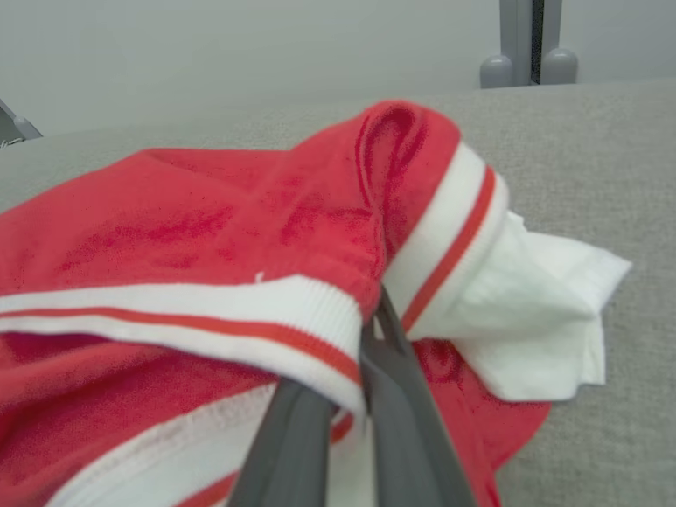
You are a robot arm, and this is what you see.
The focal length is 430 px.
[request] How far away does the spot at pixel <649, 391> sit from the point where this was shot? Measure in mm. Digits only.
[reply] 122
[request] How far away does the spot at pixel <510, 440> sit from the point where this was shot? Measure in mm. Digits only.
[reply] 125
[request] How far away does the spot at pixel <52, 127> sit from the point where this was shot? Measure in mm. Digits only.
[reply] 917
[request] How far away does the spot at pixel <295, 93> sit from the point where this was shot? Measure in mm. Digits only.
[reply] 647
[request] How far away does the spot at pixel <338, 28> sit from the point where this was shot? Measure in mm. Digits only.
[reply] 550
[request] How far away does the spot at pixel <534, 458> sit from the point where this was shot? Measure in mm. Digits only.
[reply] 120
